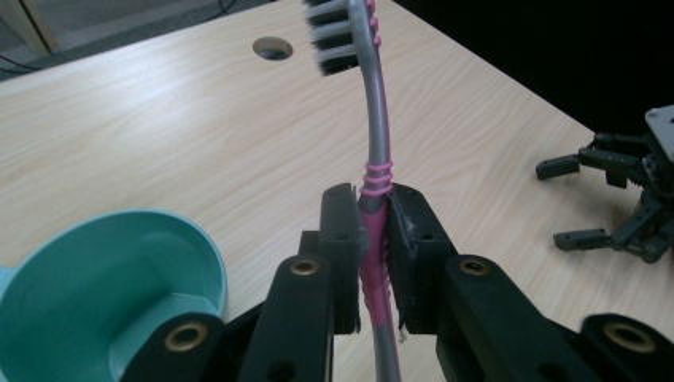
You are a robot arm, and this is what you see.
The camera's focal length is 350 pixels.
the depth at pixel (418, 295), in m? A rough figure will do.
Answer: 0.08 metres
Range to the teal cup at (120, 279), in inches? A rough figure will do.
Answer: 8 inches
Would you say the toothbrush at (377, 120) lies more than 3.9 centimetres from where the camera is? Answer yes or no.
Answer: Yes
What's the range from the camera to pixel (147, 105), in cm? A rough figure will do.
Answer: 34 centimetres
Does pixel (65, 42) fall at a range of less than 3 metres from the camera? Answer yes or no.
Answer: Yes
